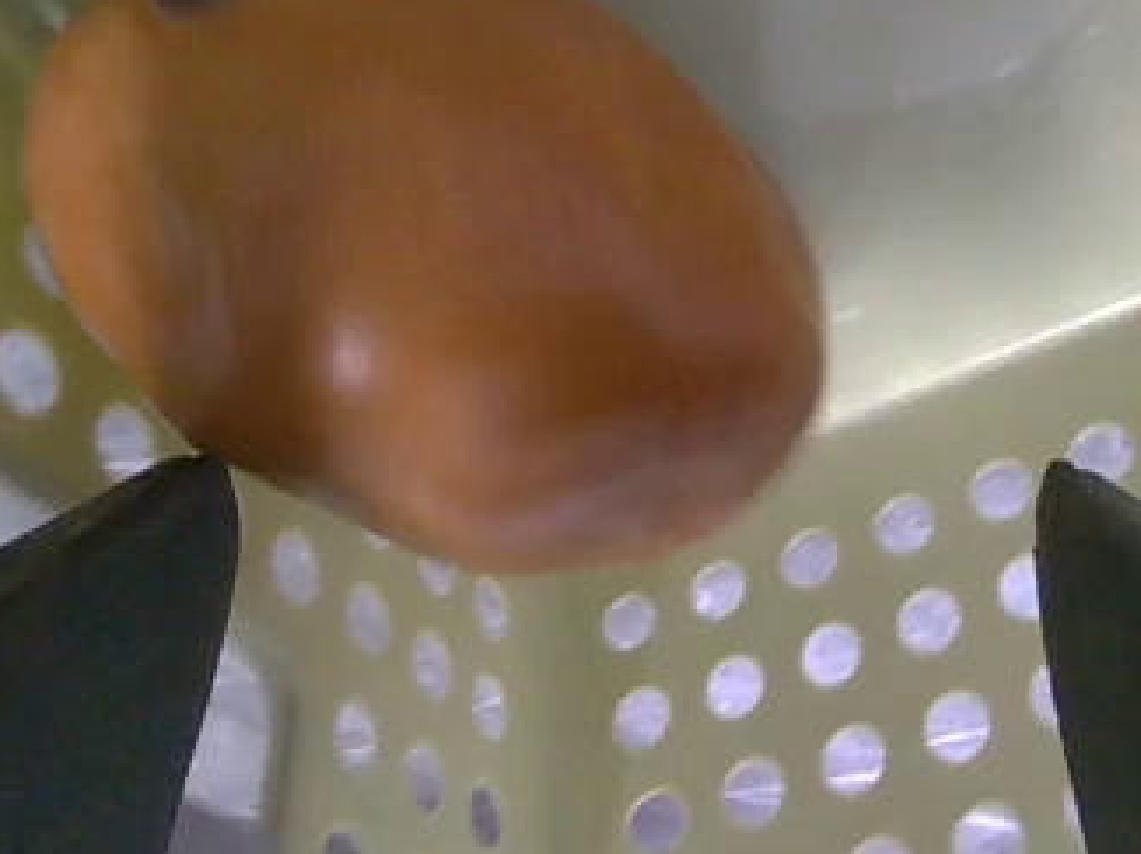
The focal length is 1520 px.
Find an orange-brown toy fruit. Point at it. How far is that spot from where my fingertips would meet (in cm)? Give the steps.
Where the fingertips would meet: pixel (629, 488), depth: about 14.9 cm
Orange-brown toy fruit: pixel (421, 232), depth: about 12.3 cm
Ahead = object depth - fingertip depth = 12.3 - 14.9 = -2.6 cm
Right of the fingertips: about -1.6 cm
Down from the fingertips: about -2.4 cm
Distance = sqrt(ahead^2 + right^2 + down^2) = sqrt((-2.6)^2 + (-1.6)^2 + (-2.4)^2) = 3.9 cm
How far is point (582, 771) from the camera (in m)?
0.22
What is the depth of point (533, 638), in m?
0.23
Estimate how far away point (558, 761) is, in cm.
22.0
